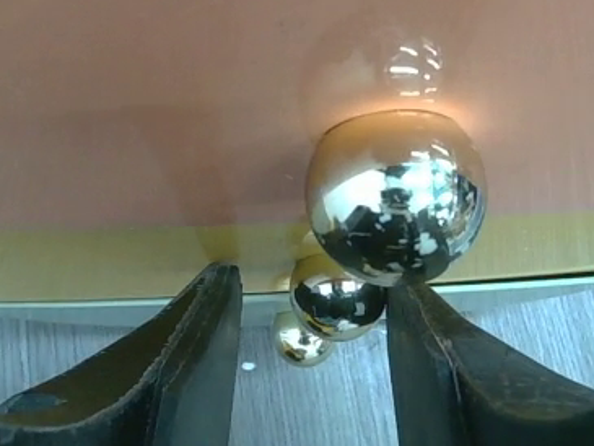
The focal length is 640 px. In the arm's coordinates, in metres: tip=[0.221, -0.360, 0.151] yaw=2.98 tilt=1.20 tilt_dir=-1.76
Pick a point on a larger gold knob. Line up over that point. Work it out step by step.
Larger gold knob: pixel (394, 194)
Going straight down, the gripper lands at: (312, 282)
Error right in the image ≈ 0.006 m
Error up in the image ≈ -0.005 m, after correcting for the viewing angle (in raw pixels, the point is above the landing spot)
Image right, in the arm's axes = (cos(yaw), sin(yaw)) = (cos(2.98), sin(2.98)) = (-0.987, 0.161)
Image up, in the arm's axes = (-sin(yaw), cos(yaw)) = (-0.161, -0.987)
Move = error right * image right + error up * image up = 0.006 * (-0.987, 0.161) + (-0.005) * (-0.161, -0.987) = (-0.005, 0.006) m
Goal = tip + move = (0.221, -0.360) + (-0.005, 0.006) = (0.216, -0.354) m
Distance to move = sqrt((-0.005)^2 + 0.006^2) = 0.008 m
Lined up before the move (within 0.02 m)? 0.008 < 0.02, so yes
